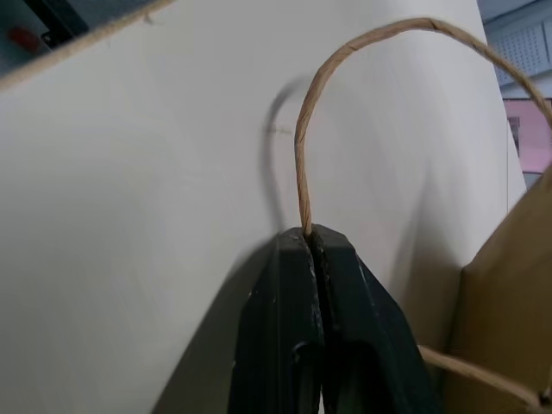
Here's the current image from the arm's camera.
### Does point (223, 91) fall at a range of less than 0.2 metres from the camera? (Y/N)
Y

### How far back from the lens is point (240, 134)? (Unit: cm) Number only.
9.2

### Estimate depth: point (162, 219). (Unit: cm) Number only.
7.2

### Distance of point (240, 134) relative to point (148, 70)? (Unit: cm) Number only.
2.8

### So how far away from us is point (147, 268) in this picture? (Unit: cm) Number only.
7.0

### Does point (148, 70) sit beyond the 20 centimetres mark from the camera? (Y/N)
N

